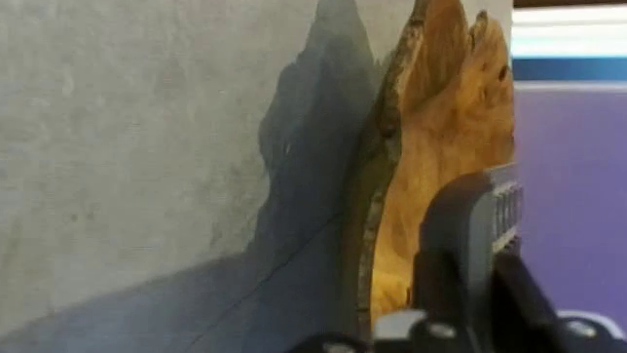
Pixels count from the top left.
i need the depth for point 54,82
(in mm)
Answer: 188 millimeters.
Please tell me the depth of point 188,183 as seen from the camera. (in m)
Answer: 0.247 meters.
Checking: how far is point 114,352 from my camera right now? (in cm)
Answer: 21.4 centimeters.
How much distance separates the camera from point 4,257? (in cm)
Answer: 17.5 centimeters.
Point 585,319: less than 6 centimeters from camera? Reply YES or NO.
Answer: NO.
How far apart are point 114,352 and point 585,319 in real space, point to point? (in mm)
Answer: 142 millimeters.
